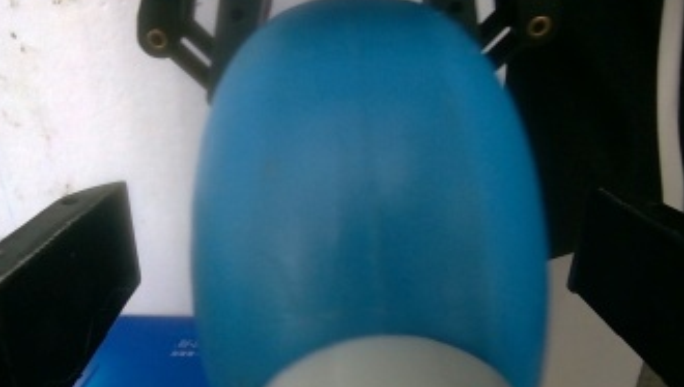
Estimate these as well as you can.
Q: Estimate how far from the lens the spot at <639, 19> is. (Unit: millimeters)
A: 319
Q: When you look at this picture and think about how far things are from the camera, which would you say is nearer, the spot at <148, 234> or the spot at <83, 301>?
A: spot at <83, 301>
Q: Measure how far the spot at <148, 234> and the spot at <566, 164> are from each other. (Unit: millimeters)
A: 308
